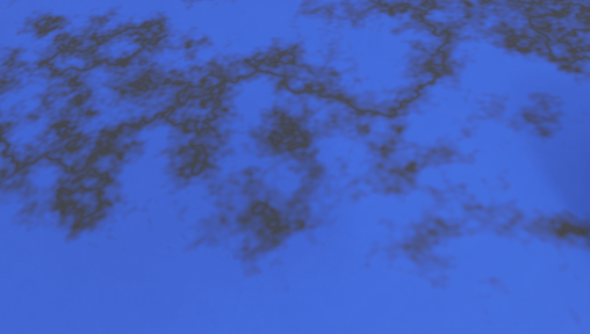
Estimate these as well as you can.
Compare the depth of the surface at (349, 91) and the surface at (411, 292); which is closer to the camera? The surface at (411, 292)
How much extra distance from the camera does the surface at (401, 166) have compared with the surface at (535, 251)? About 3.6 centimetres
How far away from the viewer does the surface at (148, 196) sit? About 28.0 centimetres
